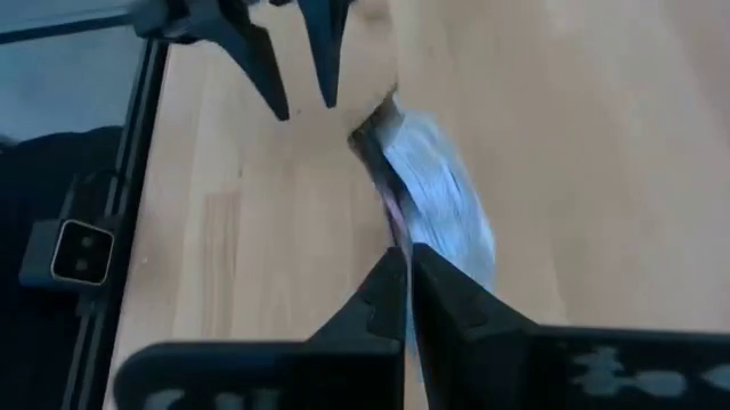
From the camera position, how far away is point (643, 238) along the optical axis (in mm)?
256

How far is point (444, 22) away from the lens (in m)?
0.348

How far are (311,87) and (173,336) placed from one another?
0.235 metres

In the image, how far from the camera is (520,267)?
0.849ft

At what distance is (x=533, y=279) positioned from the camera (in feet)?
0.837

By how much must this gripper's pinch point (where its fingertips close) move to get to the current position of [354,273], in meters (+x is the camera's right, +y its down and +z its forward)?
(-0.017, 0.032, 0.163)

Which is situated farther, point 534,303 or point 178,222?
point 178,222

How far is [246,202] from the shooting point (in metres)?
0.304

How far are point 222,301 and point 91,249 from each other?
4.28 inches

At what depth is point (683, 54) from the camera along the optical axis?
30.4 centimetres

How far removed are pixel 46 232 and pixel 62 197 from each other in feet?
0.266

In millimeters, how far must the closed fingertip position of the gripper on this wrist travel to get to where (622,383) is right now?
75

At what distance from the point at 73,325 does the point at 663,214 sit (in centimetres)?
44.1

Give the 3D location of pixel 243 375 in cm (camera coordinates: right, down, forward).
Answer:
(-1.2, 1.7, 3.7)

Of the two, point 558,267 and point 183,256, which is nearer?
point 558,267

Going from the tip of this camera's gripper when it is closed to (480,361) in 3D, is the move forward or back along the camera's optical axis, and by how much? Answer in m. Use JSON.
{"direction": "back", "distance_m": 0.059}

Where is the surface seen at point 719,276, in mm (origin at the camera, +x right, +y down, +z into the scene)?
(234, 47, 242)

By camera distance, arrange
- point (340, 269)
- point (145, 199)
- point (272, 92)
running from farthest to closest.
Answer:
point (145, 199)
point (340, 269)
point (272, 92)

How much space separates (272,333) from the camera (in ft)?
0.863

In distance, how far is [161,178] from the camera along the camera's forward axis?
323 mm

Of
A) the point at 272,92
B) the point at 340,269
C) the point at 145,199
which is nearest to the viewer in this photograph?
the point at 272,92

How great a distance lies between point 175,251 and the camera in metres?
0.296

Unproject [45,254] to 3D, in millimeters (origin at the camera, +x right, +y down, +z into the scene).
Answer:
(-221, 34, 254)

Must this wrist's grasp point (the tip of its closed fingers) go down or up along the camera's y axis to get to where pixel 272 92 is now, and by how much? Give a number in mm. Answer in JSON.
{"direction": "up", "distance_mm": 93}

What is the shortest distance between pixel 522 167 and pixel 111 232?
332mm

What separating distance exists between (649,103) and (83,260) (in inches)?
17.81
